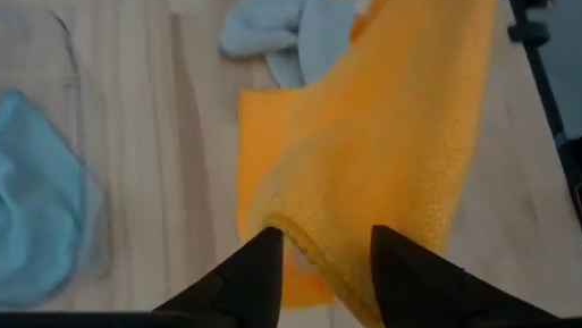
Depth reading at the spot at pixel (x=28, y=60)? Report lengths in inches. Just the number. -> 17.2
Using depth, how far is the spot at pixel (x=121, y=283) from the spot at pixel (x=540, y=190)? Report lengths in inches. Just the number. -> 19.9
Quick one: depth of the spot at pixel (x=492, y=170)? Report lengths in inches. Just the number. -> 17.9
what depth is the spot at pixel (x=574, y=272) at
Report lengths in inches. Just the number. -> 16.8
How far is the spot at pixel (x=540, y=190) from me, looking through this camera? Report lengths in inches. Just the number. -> 17.8
